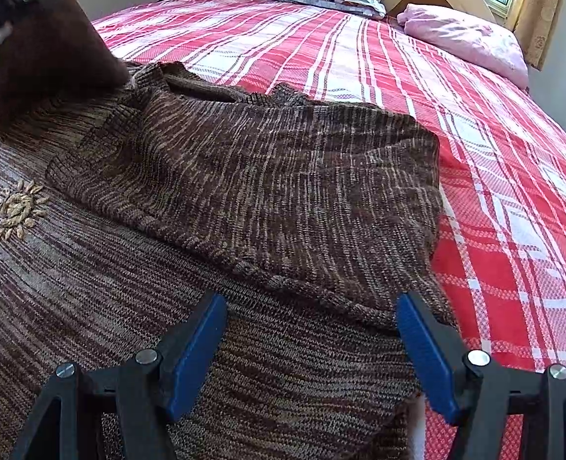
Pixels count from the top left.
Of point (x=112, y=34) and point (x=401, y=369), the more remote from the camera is point (x=112, y=34).
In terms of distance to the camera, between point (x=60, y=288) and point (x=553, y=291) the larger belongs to point (x=553, y=291).
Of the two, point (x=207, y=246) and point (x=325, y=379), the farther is point (x=207, y=246).
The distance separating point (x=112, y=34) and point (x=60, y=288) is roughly 59.6 cm.
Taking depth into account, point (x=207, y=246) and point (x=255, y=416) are 7.5 cm apart.
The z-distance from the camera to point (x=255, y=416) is 9.1 cm.
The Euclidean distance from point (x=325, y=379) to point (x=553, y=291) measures 17.4 cm.
